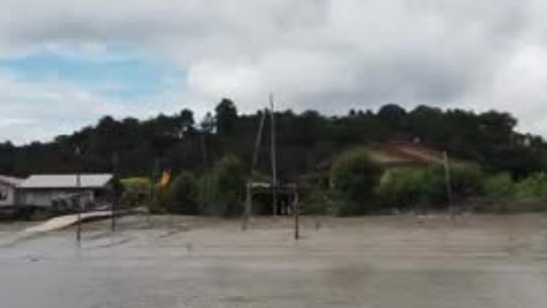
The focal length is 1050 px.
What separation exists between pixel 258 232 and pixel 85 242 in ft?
26.0

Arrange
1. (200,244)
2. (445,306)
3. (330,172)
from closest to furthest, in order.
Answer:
1. (445,306)
2. (200,244)
3. (330,172)

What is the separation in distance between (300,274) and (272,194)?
105 ft

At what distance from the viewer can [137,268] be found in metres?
35.5

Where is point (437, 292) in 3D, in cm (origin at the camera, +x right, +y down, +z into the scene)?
(397, 336, 2533)

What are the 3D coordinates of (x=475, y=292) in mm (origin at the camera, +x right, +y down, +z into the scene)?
(4860, 3340, 25120)

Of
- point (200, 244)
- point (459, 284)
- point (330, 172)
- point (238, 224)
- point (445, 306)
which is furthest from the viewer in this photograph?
point (330, 172)

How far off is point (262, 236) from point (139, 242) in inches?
224

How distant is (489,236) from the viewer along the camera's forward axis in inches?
1679

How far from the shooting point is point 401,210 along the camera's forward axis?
58.8 m

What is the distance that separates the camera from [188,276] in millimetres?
31553

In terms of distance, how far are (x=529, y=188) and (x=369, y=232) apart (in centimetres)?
1316

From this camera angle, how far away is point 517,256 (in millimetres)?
36630

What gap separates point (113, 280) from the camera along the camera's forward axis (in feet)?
100

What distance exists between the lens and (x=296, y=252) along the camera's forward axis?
40257mm

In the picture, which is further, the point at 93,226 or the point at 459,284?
the point at 93,226

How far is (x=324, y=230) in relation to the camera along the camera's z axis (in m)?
49.1

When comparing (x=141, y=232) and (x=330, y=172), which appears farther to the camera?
(x=330, y=172)

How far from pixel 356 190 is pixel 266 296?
34412 millimetres

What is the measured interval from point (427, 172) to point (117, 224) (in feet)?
58.2

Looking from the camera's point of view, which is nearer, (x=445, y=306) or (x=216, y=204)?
(x=445, y=306)

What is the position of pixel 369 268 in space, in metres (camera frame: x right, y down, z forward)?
(3.03, 3.63, 33.21)

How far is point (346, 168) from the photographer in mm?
59561
